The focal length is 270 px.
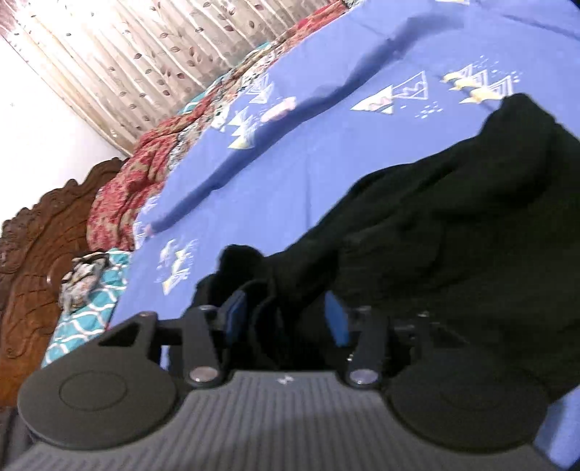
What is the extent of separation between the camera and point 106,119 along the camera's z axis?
3.839ft

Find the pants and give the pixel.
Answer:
[453, 232]

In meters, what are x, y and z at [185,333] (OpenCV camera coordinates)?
(-0.031, 0.032, 0.070)

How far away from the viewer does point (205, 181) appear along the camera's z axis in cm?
64.5

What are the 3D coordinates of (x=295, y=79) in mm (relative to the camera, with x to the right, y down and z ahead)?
(20, -337, 517)

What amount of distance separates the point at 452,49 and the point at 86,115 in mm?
1627

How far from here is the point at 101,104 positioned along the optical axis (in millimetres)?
1088

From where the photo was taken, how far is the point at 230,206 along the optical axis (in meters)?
0.521

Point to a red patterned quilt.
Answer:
[123,188]

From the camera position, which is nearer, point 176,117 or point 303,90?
point 303,90

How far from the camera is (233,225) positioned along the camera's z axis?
465 mm

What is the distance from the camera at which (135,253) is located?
0.852m

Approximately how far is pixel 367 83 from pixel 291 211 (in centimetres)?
31.4

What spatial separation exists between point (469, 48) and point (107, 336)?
1.805 ft

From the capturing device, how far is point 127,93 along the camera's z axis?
42.76 inches

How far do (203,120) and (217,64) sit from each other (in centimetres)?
54.7

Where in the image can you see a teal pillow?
[83, 312]

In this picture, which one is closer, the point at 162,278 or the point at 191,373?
the point at 191,373

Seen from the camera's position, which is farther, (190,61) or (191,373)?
(190,61)

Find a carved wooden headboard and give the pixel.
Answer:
(25, 275)

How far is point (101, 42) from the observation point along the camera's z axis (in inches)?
31.89
